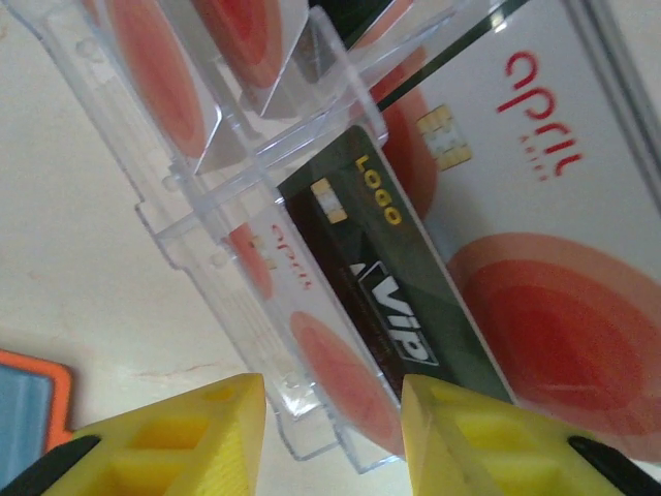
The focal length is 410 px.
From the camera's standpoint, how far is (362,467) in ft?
0.585

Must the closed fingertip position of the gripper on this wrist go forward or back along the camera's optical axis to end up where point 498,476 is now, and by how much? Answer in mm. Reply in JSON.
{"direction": "back", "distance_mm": 35}

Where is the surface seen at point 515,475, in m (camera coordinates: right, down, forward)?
(0.028, 0.033, 0.059)

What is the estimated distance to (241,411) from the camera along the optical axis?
7.3cm

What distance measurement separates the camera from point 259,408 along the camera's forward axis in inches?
3.47

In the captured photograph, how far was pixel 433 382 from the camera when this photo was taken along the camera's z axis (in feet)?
0.278

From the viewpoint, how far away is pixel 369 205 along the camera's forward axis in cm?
9.0

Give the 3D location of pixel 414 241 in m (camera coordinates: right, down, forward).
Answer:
(0.018, -0.001, 0.086)

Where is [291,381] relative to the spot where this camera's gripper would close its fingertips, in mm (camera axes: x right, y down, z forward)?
(-18, 26, 86)

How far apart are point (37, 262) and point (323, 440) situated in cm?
14.8

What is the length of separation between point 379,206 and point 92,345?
0.509 ft

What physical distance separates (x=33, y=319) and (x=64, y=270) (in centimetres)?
2.7

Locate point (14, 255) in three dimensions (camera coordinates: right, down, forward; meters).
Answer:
(-0.134, 0.003, 0.172)

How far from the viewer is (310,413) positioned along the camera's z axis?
182mm

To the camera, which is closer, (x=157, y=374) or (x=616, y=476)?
(x=616, y=476)

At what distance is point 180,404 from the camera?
75 mm

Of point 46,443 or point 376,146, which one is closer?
point 376,146

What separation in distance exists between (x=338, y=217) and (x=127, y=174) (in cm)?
11.1

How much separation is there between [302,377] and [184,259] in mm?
73

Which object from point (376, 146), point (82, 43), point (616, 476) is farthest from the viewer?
point (82, 43)

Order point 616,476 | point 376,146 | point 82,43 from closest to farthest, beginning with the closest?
point 616,476 → point 376,146 → point 82,43

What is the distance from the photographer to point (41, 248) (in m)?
0.171

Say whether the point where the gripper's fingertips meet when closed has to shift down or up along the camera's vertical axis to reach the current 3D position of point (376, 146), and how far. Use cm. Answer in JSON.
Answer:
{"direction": "up", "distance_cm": 5.4}

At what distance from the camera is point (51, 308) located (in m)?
0.175

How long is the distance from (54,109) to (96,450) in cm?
15.4

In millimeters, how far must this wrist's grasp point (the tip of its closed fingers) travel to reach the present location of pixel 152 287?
112
